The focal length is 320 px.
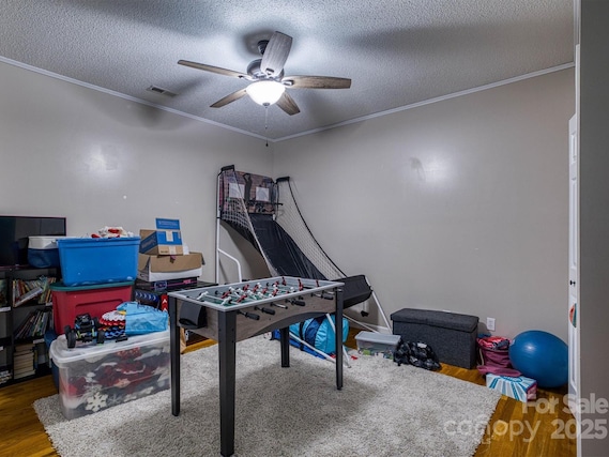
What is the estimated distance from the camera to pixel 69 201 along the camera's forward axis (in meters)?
2.95

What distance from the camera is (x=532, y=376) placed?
255 centimetres

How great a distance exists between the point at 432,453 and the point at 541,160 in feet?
8.44

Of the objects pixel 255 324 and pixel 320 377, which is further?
pixel 320 377

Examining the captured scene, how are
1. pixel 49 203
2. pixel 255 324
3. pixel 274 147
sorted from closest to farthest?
pixel 255 324, pixel 49 203, pixel 274 147

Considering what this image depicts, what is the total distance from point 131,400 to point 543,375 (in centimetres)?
304

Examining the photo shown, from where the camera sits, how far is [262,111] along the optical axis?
3.87m

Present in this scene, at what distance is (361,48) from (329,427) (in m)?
2.70

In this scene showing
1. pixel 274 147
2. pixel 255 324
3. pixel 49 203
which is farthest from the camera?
pixel 274 147

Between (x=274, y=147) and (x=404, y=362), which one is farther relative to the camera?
(x=274, y=147)

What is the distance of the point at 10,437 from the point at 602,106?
10.2ft

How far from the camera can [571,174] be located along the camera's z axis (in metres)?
2.34

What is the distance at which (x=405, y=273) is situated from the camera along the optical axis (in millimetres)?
3696

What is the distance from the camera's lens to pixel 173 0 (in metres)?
1.97

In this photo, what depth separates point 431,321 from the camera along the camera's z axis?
10.1 ft

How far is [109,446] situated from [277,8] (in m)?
2.80

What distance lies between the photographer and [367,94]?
11.1ft

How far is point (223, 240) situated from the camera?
14.3 feet

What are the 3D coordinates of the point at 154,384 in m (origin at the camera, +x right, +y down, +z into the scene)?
(-1.13, 1.17, 2.35)

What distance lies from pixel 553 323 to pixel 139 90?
4461 millimetres

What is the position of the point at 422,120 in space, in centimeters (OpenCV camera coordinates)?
(129, -119, 360)

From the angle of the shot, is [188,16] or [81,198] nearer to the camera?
[188,16]

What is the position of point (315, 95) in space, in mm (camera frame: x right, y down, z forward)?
(105, -1398, 3390)
